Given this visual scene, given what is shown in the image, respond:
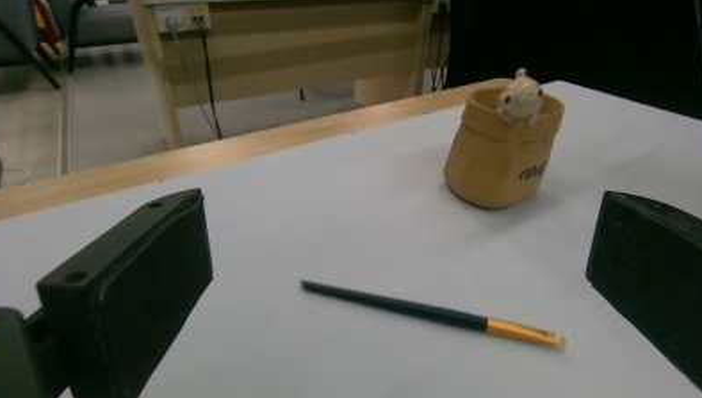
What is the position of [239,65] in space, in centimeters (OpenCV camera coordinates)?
(-43.1, -51.9, 150.4)

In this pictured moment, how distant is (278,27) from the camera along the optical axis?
1.504 meters

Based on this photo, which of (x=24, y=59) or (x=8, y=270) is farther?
(x=24, y=59)

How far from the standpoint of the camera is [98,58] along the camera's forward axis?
3336 mm

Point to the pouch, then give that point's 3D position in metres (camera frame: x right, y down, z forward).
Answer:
(501, 150), at (0.110, -0.035, 0.281)

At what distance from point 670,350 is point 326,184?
0.281 metres

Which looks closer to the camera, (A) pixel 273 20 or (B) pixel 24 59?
(A) pixel 273 20

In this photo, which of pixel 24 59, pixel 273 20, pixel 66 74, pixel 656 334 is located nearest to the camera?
pixel 656 334

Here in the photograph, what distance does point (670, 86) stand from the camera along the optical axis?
31.58 inches

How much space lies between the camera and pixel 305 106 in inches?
95.07

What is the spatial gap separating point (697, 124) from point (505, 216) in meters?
0.359

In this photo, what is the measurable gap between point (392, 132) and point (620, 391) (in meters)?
0.312

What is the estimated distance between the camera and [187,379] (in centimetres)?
18.5

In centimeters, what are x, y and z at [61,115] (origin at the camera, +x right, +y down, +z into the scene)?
(-169.5, -49.1, 227.6)

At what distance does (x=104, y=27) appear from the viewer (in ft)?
9.858

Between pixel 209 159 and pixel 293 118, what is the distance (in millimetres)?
1883

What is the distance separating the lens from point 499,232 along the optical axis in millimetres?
284

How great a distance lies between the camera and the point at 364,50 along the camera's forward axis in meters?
1.738
